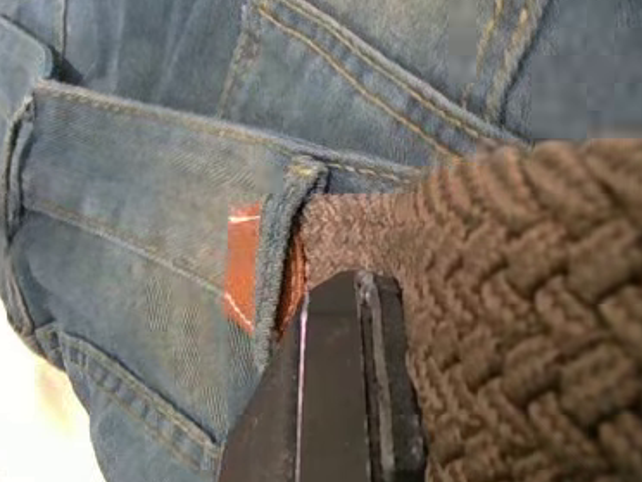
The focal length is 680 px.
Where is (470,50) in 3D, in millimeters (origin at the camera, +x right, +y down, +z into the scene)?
(32, -41, 144)

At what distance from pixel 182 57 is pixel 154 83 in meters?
0.02

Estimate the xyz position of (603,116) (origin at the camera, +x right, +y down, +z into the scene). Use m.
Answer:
(0.053, -0.024, 0.125)

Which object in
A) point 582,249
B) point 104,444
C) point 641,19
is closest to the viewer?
point 582,249

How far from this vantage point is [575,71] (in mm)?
129

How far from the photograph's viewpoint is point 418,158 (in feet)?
0.52

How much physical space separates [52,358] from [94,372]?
4.7 cm

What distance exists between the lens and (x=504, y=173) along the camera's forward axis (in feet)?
0.21

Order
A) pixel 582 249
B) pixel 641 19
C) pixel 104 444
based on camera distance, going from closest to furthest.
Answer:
pixel 582 249
pixel 641 19
pixel 104 444

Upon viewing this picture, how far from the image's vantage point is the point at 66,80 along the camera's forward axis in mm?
270

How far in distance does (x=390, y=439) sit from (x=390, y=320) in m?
0.01

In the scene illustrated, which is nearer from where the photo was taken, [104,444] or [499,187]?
[499,187]

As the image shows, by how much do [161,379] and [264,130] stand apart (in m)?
0.09

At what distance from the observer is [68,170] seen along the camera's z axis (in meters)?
0.25

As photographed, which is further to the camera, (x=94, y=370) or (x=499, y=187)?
(x=94, y=370)

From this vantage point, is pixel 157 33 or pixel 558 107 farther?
pixel 157 33

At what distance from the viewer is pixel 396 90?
0.16m

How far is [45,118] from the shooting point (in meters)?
0.26

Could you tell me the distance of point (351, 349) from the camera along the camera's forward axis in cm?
7.0

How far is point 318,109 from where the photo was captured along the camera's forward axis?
0.17m

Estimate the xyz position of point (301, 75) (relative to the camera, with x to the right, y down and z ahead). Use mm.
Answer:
(-5, -43, 179)

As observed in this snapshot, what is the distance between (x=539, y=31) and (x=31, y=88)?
0.20m

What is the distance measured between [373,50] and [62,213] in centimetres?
14.8
